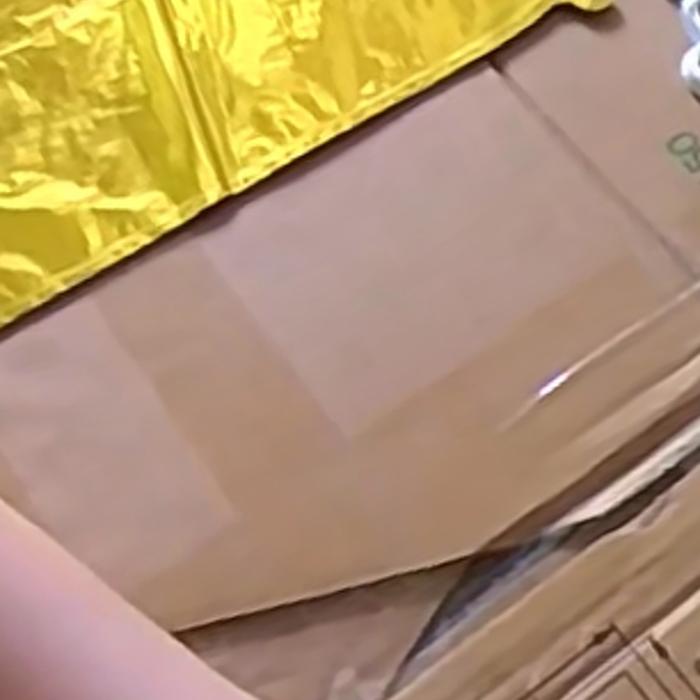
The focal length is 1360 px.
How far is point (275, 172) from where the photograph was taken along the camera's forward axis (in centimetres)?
49.1

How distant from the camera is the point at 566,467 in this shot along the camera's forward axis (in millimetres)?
437

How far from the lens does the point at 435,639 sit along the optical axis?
0.420 meters

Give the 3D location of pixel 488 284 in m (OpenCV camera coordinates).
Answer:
(0.047, -0.023, 0.466)

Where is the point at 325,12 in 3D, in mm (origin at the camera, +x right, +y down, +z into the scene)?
(-9, -130, 517)

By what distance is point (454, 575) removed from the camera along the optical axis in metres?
0.427

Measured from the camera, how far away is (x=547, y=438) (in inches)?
17.41

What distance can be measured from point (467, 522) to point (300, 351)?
8.2cm

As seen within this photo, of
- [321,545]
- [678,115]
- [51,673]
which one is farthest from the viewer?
[678,115]

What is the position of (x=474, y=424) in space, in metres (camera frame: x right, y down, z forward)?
(0.041, 0.024, 0.447)

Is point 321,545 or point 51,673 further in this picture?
point 321,545

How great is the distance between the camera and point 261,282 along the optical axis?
47.7 cm

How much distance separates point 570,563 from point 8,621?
0.167 metres

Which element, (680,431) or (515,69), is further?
(515,69)

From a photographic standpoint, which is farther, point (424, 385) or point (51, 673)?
point (424, 385)

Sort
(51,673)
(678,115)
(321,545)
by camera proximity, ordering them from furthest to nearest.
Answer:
(678,115) > (321,545) > (51,673)

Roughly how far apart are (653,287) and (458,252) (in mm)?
68

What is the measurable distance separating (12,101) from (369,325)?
0.552 feet

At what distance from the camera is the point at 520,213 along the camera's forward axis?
0.479 meters

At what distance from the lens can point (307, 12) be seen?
51.7 centimetres

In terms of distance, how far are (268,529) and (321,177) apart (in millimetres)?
131

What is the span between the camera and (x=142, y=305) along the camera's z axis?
1.558 ft

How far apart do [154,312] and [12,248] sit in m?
0.059
